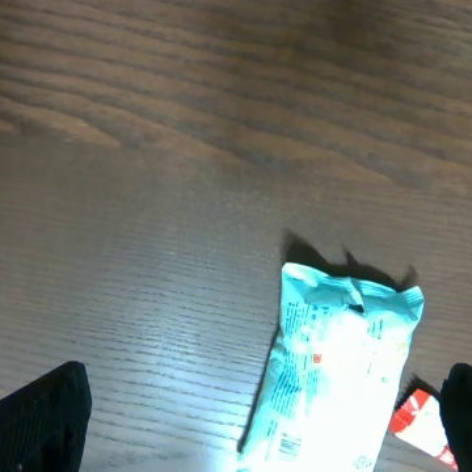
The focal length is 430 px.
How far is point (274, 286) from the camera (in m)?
0.26
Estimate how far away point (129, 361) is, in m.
0.26
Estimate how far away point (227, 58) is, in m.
0.24
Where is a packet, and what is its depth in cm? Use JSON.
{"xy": [348, 319], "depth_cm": 23.1}
